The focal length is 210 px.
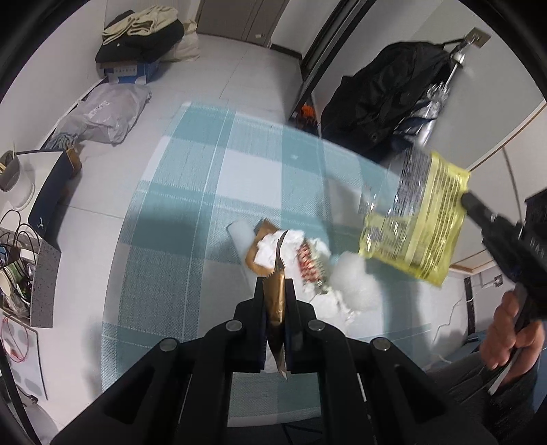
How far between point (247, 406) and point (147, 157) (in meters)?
0.705

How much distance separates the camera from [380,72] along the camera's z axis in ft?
0.936

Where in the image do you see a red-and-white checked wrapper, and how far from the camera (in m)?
[309, 263], 0.183 m

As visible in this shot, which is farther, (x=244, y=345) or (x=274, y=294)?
(x=274, y=294)

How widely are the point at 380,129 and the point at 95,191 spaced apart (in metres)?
0.770

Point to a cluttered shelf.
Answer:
[20, 239]

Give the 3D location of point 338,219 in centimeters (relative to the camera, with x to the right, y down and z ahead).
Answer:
(7.6, -1.6, 23.5)

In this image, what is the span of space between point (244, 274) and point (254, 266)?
1.3 cm

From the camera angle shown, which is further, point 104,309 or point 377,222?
point 377,222

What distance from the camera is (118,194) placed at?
489 mm

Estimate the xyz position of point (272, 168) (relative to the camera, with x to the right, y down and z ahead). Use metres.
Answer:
(0.000, -0.072, 0.226)

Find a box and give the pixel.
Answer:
(126, 72)

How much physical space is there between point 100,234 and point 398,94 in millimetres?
780

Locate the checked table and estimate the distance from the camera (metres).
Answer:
(191, 192), 0.180 metres

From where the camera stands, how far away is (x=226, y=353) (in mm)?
63

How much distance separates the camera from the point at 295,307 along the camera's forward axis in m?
0.092

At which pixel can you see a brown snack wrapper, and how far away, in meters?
(276, 297), 0.098 meters

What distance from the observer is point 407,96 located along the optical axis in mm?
284

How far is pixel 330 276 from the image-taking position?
0.181 meters

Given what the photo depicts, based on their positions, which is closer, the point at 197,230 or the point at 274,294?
the point at 274,294

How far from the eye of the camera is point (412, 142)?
32.0 centimetres

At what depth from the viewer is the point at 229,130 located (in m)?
0.226

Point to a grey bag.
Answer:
(102,116)
